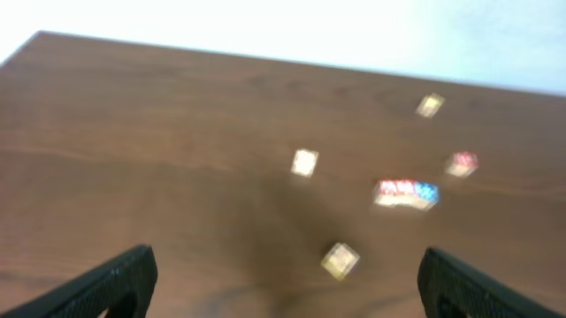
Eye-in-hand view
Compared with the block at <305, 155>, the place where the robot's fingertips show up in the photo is lower.
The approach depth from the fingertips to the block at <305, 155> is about 14.8 inches.
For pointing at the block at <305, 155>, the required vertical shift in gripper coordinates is down.
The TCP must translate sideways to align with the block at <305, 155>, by 1.4 inches to the right.
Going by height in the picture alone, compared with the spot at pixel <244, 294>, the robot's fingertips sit higher.
